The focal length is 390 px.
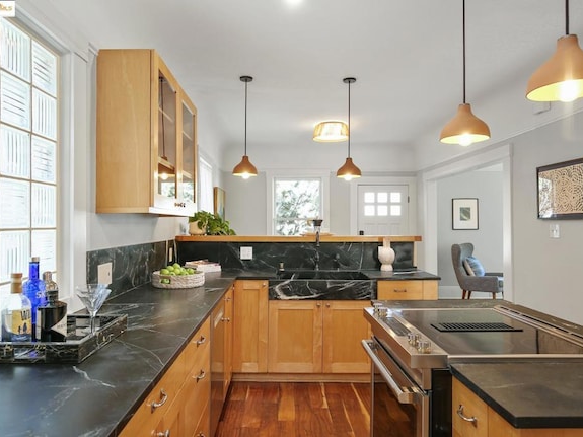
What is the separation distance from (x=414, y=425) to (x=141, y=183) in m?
1.59

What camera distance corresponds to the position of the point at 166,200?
2.21 metres

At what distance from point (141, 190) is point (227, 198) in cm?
438

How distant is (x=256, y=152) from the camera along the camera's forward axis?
641 centimetres

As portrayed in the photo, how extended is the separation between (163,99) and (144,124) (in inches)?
11.6

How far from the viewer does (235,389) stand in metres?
3.02

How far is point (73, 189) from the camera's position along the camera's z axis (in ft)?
5.91

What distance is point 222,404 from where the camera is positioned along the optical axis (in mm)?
2522

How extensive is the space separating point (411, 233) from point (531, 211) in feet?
9.65

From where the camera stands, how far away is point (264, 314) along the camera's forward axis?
310cm

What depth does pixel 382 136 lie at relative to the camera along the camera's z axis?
19.2 feet

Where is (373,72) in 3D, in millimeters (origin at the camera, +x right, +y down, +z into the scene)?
(708, -1260, 3392)

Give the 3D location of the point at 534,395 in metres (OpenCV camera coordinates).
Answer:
(0.58, 0.43, 0.94)

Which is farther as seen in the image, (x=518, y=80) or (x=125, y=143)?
(x=518, y=80)

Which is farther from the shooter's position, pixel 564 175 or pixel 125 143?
pixel 564 175

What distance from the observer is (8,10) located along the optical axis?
1.38 metres

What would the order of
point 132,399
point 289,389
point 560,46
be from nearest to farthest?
1. point 132,399
2. point 560,46
3. point 289,389

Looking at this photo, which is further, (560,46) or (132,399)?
(560,46)

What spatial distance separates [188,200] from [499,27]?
7.95ft

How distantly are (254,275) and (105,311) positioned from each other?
1.49m

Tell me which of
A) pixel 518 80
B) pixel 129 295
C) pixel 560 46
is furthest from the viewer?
pixel 518 80

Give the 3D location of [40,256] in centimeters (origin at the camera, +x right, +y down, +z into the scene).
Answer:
(-107, 16, 167)

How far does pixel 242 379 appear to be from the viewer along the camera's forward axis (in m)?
3.17
